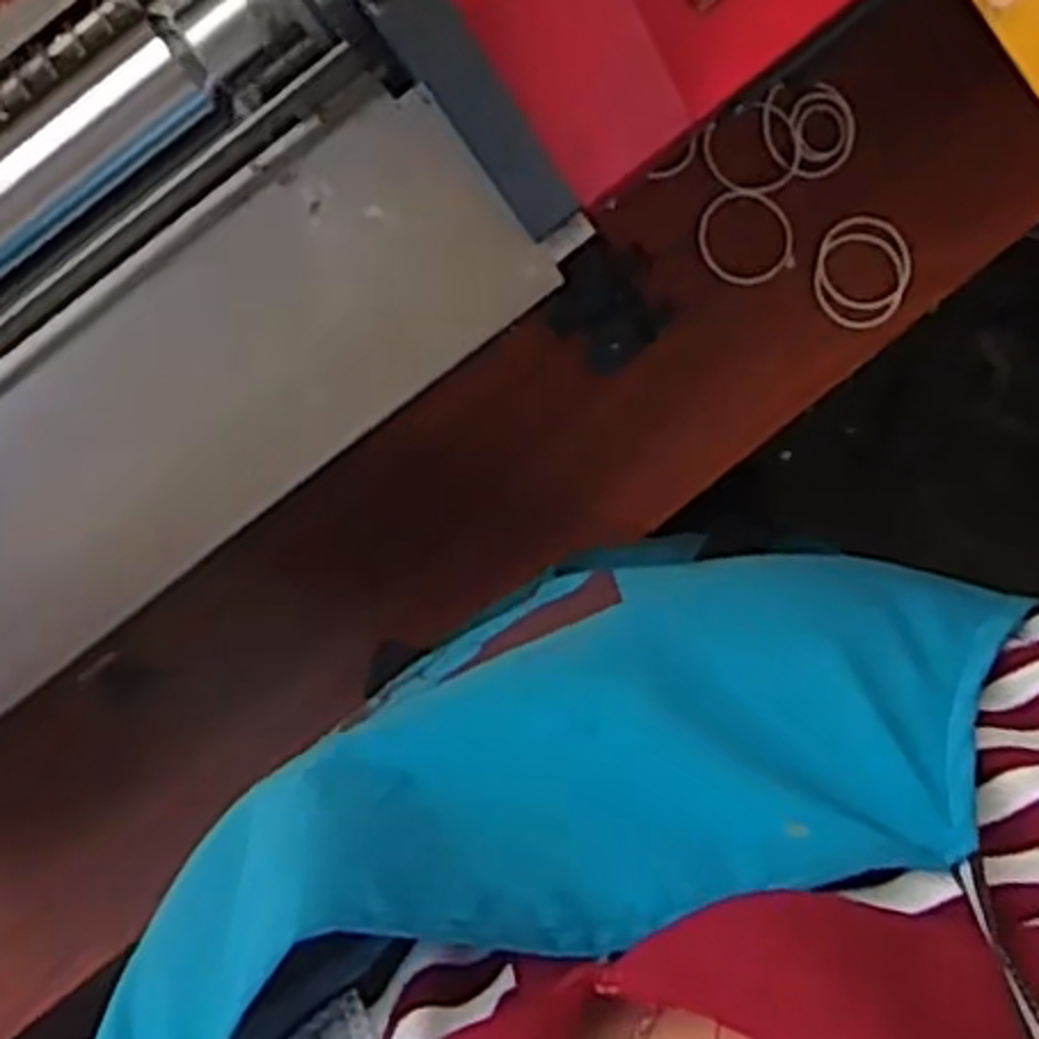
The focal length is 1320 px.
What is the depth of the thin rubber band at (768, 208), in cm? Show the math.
Opposite edges: (694, 237), (795, 237)
Actual span ~ 5.1 cm
Apparent span = 795 - 694 = 101 px
Distance from the camera = focal length * actual span / apparent span = 1320 * 5.1 / 101 = 66.7 cm
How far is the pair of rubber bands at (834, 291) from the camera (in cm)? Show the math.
Opposite edges: (861, 214), (861, 331)
Actual span ~ 5.9 cm
Apparent span = 331 - 214 = 117 px
Distance from the camera = focal length * actual span / apparent span = 1320 * 5.9 / 117 = 66.6 cm
